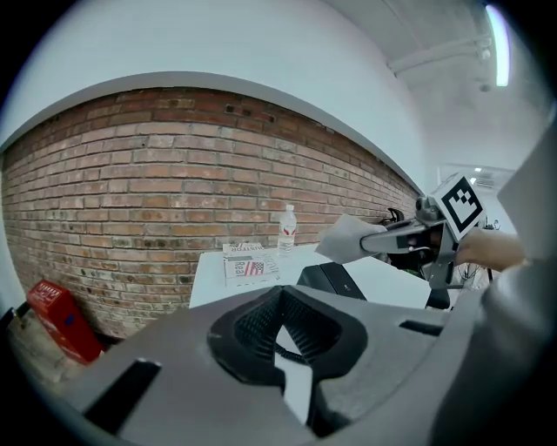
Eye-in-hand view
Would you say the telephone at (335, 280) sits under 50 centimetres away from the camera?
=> yes
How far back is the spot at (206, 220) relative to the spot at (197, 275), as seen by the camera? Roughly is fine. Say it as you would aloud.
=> fourteen centimetres
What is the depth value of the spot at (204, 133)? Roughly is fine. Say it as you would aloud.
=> forty-three centimetres
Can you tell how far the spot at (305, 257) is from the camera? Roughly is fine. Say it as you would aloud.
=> fifty-nine centimetres
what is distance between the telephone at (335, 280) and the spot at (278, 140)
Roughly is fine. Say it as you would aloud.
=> sixty-one centimetres
